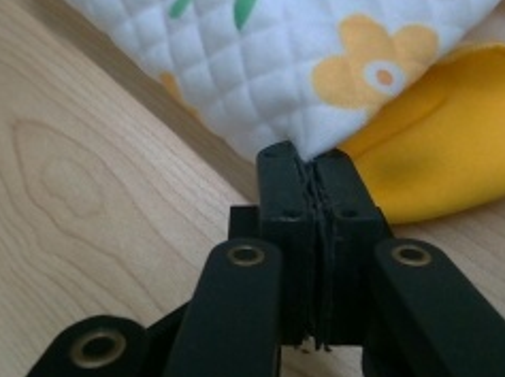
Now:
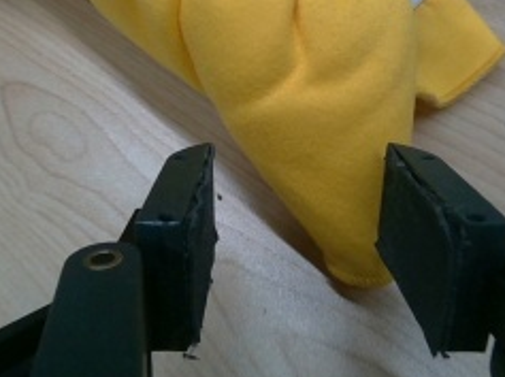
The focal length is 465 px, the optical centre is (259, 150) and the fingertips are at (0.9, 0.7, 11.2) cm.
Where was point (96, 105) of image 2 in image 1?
[115, 152]
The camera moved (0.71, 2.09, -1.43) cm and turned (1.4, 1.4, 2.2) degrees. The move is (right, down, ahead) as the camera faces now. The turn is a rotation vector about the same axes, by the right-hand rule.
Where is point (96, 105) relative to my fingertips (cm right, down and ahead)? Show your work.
Same point in image 1: (115, 152)
Lens distortion: small
Corrected for the turn = (115, 152) rotated by (-1.4, -1.4, -2.2) degrees = (103, 169)
Parallax in y = 169 - 105 = 64 px
Pixels from centre = 169 - 150 = 19 px
Depth = (focal length * move down - pixels from centre * move ahead) / parallax = (465 * 2.09 - 19 * (-1.43)) / 64 = (971.85 - (-27.17)) / 64 = 999.02 / 64 = 15.6 cm
Right of the camera = (x - centre x) * depth / focal length = (96 - 259) * 15.6 / 465 = -5.5 cm
Down from the camera = (y - centre y) * depth / focal length = (105 - 150) * 15.6 / 465 = -1.5 cm
From the fingertips = (right, down, depth) - fingertips = (-5.5, -1.5, 15.6) - (0.9, 0.7, 11.2) = (-6.4, -2.2, 4.4) cm
Between the fingers? no
